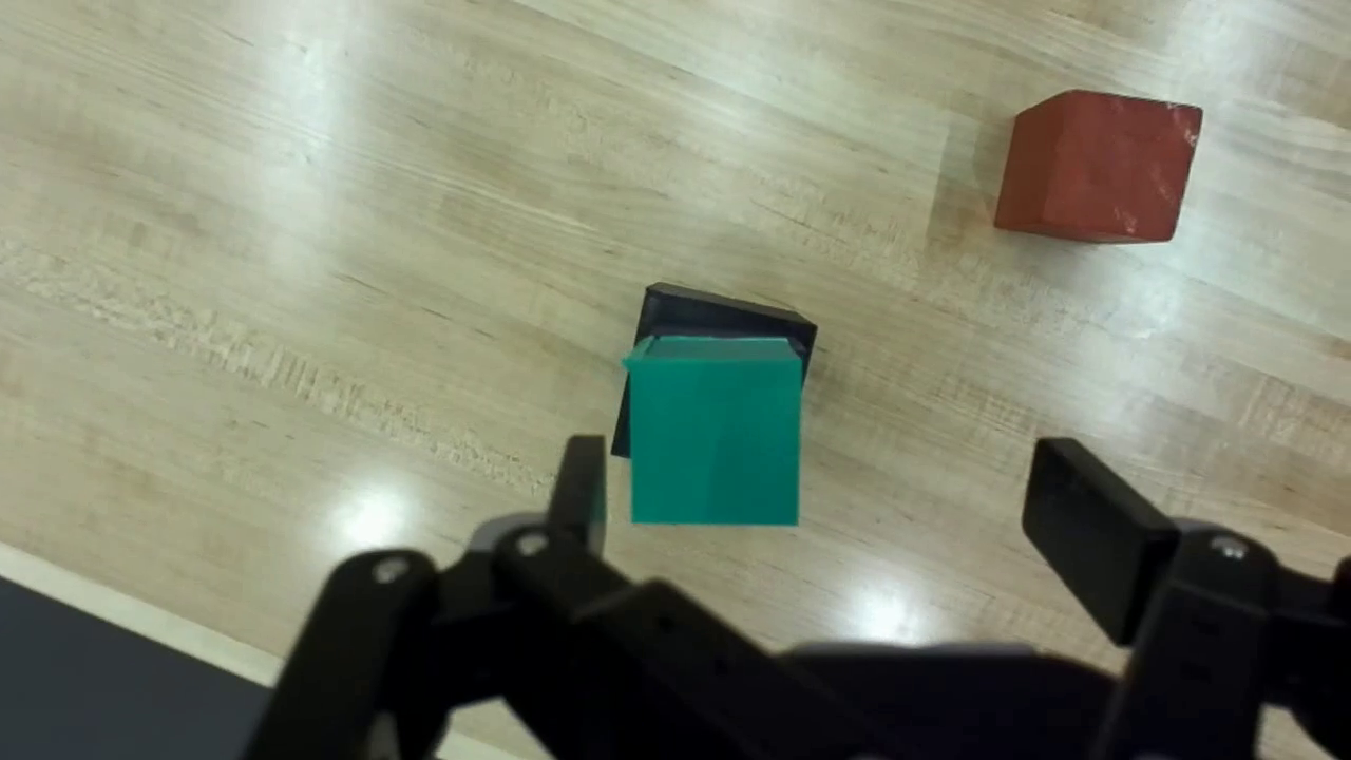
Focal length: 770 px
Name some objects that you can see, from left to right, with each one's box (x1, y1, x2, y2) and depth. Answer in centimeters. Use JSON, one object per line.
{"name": "black block", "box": [611, 283, 817, 458], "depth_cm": 29.2}
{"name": "red cube", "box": [994, 90, 1202, 242], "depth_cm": 29.0}

